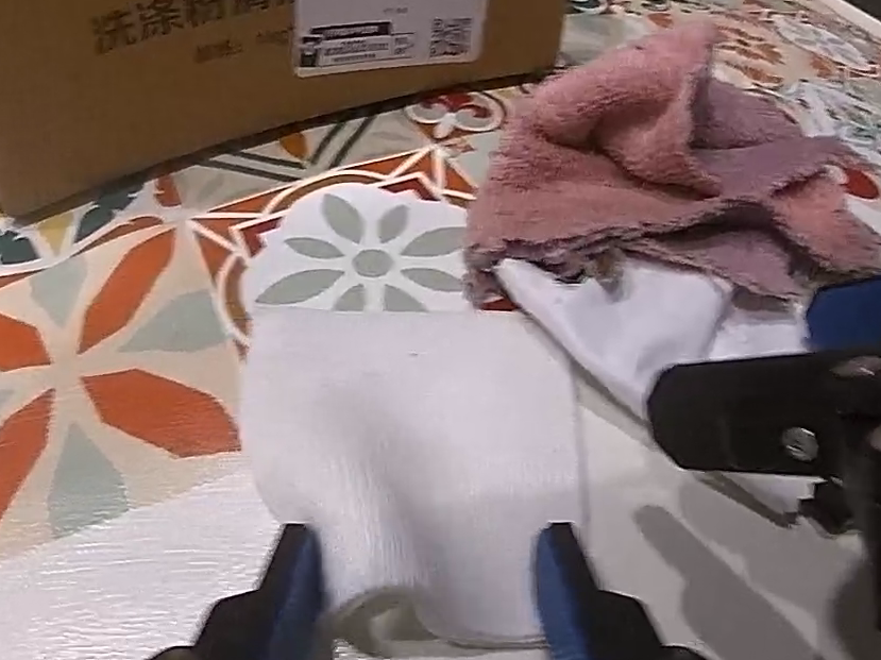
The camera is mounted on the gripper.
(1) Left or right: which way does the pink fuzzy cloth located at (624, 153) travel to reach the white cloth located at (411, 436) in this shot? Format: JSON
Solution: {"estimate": "left"}
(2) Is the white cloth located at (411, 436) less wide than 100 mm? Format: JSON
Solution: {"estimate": true}
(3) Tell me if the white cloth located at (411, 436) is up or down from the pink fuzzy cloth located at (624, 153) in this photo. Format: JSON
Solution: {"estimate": "down"}
